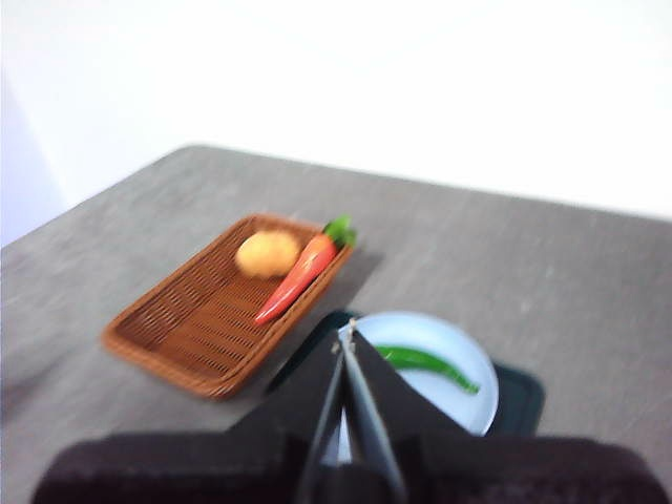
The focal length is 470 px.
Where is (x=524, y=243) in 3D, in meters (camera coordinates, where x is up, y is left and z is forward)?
(0.011, -0.267, 0.703)

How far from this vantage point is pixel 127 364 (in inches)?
22.68

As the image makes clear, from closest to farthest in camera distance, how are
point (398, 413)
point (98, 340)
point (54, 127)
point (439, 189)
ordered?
point (398, 413) → point (98, 340) → point (439, 189) → point (54, 127)

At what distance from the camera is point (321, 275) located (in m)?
0.582

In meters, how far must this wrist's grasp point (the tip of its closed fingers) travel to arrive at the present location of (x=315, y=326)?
0.484

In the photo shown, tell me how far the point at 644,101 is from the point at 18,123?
145.6 cm

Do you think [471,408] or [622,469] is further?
[471,408]

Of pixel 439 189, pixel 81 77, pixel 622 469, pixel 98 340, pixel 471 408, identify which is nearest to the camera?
pixel 622 469

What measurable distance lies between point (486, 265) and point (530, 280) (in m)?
0.063

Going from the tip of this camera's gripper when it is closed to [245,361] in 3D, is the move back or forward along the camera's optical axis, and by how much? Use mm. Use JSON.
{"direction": "forward", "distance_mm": 359}

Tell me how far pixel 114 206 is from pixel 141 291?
292mm

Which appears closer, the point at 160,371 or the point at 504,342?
the point at 160,371

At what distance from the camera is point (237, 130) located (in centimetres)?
102.3

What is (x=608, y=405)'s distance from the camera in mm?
476

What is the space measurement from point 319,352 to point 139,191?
3.054ft

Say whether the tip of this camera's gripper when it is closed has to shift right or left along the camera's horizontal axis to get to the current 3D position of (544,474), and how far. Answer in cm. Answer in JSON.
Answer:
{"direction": "right", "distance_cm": 2.1}

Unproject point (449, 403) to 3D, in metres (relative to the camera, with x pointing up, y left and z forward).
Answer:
(-0.158, -0.109, 0.490)

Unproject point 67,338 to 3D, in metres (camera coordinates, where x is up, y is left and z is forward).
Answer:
(-0.116, 0.362, 0.624)

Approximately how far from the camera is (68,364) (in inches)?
23.09

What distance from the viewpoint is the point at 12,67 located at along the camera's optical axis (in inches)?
48.41

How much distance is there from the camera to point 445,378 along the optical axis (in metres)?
0.514

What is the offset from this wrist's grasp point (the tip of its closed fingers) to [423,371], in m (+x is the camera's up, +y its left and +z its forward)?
(-0.104, -0.087, 0.402)

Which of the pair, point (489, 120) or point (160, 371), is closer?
point (160, 371)

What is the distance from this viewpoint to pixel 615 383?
0.496m

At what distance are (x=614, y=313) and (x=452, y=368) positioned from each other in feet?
0.747

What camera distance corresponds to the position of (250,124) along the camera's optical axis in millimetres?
998

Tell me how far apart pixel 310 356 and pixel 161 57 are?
3.459ft
